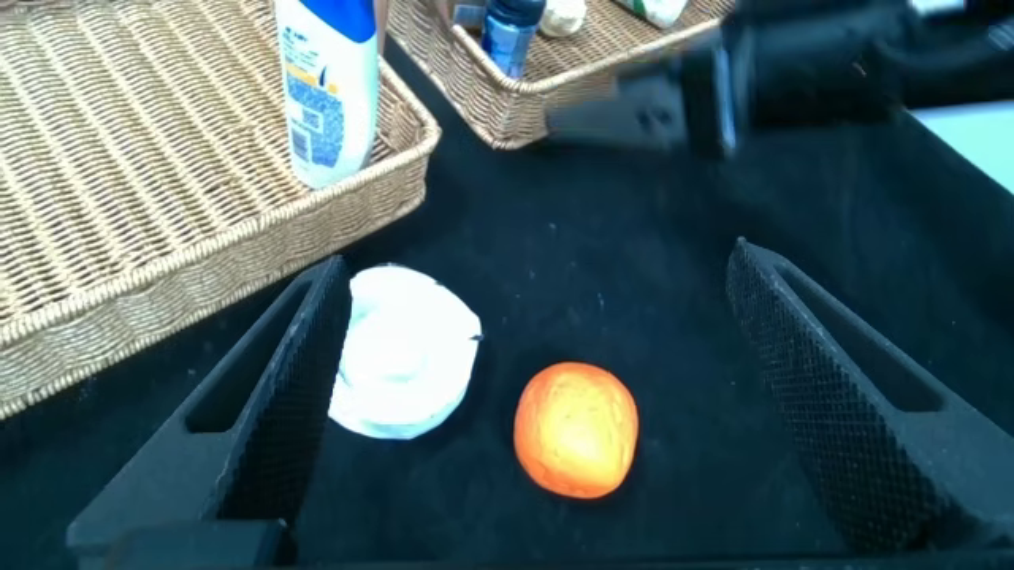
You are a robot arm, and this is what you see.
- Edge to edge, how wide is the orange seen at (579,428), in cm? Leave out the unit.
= 6.8
